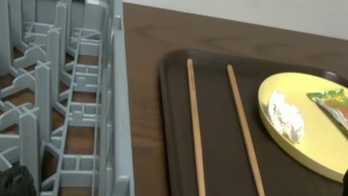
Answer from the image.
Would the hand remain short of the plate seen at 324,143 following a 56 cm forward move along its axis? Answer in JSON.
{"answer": false}
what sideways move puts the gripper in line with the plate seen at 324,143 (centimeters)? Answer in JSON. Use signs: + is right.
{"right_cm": 15.7}
